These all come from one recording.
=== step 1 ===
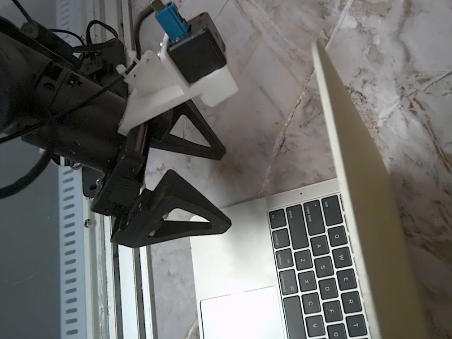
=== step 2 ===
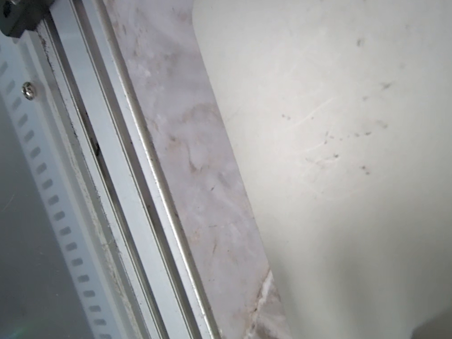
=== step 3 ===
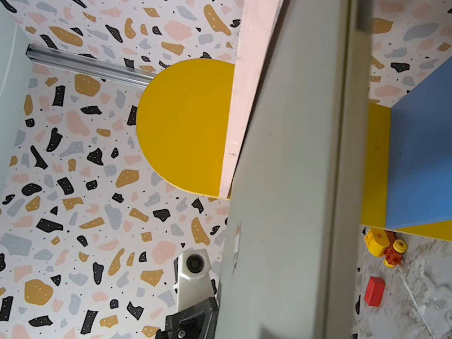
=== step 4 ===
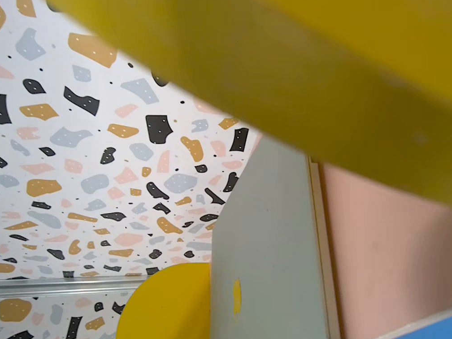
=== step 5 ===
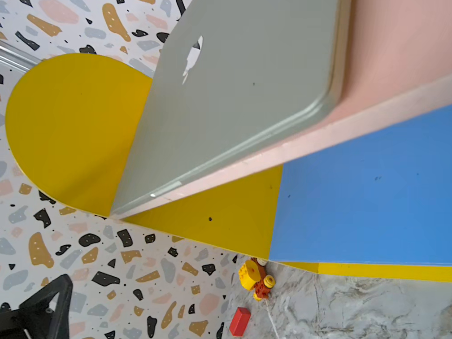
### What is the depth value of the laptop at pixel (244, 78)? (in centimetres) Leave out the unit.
15.5

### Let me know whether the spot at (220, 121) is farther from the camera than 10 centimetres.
Yes.

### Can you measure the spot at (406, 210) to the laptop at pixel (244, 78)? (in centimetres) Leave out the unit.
28.3

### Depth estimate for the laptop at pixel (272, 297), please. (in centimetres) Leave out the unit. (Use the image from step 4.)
19.8

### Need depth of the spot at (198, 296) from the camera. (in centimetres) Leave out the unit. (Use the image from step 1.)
32.5

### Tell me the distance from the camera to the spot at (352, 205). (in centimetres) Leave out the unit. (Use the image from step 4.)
13.8

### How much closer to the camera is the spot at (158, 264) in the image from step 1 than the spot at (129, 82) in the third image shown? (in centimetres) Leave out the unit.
55.2

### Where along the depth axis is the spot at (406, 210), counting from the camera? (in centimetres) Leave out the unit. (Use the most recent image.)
32.7

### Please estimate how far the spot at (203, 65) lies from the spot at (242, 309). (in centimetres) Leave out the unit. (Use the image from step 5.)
66.3

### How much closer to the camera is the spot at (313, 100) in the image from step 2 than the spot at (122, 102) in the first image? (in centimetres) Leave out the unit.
14.2

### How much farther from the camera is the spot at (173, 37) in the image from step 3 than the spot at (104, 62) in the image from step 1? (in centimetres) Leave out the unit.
27.7

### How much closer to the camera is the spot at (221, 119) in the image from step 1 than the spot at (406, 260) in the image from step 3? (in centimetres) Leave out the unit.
19.9

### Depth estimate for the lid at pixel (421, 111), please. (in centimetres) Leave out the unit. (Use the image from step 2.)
8.0

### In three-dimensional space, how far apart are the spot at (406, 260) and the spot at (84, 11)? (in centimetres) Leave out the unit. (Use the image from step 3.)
84.1

